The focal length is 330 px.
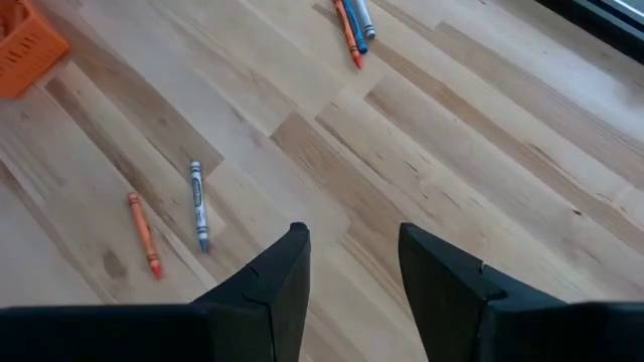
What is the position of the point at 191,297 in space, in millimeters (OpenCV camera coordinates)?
(-129, 109, 304)

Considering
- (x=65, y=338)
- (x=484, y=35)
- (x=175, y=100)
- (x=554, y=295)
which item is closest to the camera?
(x=65, y=338)

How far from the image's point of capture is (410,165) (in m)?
0.302

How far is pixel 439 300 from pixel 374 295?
0.725 ft

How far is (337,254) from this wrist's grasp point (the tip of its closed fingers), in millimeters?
192

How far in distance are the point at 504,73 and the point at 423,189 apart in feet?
0.449

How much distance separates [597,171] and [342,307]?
252 mm

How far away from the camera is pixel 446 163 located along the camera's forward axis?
29.8cm

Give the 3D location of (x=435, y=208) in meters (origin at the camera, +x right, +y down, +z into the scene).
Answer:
(0.096, 0.024, 0.292)

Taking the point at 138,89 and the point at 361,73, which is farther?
the point at 138,89

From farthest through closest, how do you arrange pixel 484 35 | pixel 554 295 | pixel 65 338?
pixel 484 35
pixel 554 295
pixel 65 338

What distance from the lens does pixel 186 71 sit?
35.2 cm

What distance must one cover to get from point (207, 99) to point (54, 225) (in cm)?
20.8

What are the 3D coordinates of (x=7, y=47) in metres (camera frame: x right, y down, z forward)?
(-0.329, -0.137, 0.331)

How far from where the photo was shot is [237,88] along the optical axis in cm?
34.0

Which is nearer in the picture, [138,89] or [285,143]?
[285,143]

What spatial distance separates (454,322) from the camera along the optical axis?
0.069 metres

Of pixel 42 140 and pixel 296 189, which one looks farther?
pixel 42 140

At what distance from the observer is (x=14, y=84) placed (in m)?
0.361

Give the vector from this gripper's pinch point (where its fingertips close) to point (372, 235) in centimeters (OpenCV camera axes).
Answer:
(3.0, 3.1, 18.5)

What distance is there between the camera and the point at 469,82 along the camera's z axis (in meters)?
0.309

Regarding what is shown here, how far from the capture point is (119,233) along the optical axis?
326mm

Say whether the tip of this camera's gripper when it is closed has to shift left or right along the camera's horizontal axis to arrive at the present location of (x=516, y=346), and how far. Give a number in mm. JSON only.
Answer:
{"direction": "right", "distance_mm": 19}

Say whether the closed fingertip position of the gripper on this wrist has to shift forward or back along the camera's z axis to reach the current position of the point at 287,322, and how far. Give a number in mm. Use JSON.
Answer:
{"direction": "back", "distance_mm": 40}

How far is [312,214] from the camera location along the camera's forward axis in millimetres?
305

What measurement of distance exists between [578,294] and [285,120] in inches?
11.78

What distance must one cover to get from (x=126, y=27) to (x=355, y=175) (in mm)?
320
